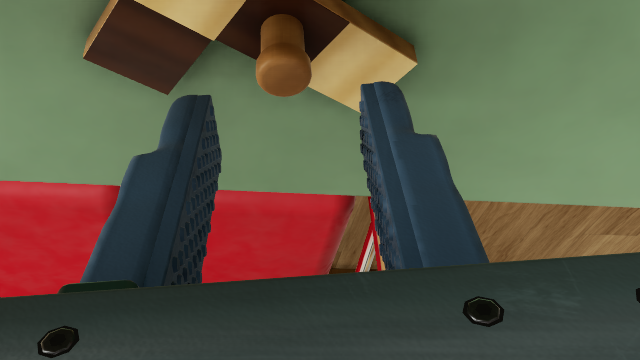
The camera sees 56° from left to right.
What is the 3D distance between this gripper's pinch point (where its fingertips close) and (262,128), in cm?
7.2

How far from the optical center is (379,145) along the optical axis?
130 millimetres

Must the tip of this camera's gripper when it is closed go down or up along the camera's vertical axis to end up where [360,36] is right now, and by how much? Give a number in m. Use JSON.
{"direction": "up", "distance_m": 0.029}

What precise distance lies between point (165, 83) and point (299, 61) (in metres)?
0.06

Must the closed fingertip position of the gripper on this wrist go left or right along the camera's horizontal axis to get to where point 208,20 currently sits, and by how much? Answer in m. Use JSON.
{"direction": "left", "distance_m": 0.025}

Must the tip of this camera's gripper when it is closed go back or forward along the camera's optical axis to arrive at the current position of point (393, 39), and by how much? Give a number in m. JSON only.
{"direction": "forward", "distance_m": 0.033}

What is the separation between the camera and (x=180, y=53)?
188 millimetres

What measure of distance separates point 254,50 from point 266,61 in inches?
0.96

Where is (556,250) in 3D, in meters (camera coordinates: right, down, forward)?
(0.787, 0.235, 2.009)

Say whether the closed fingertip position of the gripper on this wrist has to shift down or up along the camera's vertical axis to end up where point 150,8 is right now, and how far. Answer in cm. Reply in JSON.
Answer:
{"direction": "up", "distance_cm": 3.4}

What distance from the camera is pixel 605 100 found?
0.764 feet

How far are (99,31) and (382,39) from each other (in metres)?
0.09

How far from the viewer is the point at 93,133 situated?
0.753 ft

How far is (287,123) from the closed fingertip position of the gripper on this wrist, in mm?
69

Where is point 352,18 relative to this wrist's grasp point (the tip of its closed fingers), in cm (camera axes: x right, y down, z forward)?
(1.8, -3.4, 2.2)

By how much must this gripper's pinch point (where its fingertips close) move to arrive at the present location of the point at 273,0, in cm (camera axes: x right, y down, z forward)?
(-0.5, -3.6, 1.2)

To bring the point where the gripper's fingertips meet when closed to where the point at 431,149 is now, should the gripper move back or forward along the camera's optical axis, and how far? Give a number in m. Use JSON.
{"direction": "back", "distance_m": 0.036}

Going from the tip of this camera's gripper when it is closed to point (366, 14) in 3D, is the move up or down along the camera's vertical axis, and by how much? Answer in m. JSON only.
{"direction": "up", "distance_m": 0.037}

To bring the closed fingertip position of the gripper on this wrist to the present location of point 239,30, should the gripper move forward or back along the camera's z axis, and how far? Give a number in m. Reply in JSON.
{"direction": "forward", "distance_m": 0.020}

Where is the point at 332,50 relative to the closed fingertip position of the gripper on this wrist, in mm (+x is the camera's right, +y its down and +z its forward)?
(12, -25, 28)
